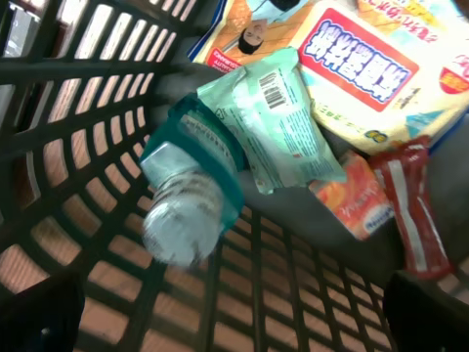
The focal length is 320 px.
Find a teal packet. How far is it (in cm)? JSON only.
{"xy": [256, 98], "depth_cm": 23.2}
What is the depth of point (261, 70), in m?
0.23
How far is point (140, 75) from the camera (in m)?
0.22
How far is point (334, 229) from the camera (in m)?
0.32
